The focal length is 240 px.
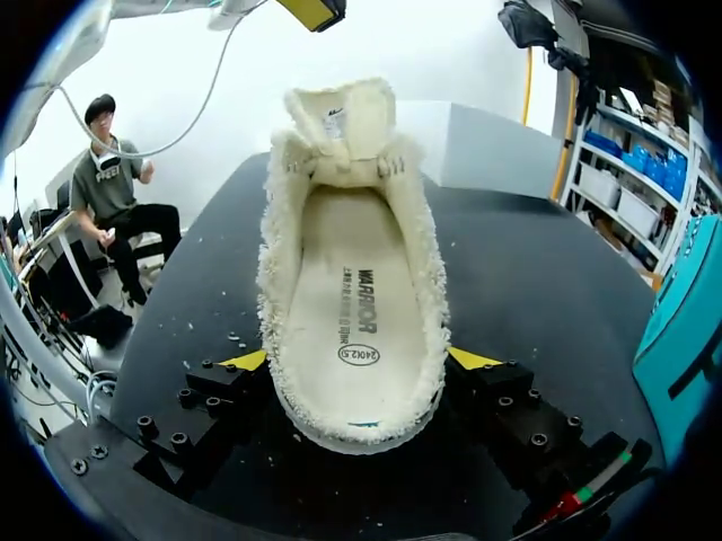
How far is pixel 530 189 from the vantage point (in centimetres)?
38.1

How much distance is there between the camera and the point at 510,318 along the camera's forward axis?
145 mm

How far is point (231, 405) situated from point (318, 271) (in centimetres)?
9.1

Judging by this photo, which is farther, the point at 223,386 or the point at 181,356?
the point at 181,356

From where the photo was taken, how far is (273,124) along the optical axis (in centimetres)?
119.6

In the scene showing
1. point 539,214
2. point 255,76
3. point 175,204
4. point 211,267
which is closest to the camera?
point 211,267

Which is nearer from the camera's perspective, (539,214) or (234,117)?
(539,214)

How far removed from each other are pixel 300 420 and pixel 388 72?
1628 mm

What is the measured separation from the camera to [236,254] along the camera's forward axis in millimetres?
196

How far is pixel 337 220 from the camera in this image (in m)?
0.162

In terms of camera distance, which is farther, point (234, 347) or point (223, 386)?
point (234, 347)

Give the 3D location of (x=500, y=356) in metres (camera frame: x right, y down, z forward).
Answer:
(0.085, 0.055, 0.121)

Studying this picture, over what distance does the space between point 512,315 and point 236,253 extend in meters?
0.236

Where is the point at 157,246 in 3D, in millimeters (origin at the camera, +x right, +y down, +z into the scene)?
(-1256, -129, 1064)

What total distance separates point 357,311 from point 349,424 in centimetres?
5.9

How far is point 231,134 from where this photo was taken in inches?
46.22

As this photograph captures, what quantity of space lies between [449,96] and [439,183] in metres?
1.377

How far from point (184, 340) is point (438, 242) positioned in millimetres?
227

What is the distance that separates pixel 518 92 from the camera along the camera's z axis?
44.54 inches

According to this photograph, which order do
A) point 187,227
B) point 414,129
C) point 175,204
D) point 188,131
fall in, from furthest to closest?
point 187,227 → point 175,204 → point 188,131 → point 414,129

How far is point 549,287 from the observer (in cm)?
17.0

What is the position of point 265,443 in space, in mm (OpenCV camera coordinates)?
(-44, 82, 81)

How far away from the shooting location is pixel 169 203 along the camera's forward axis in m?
1.344
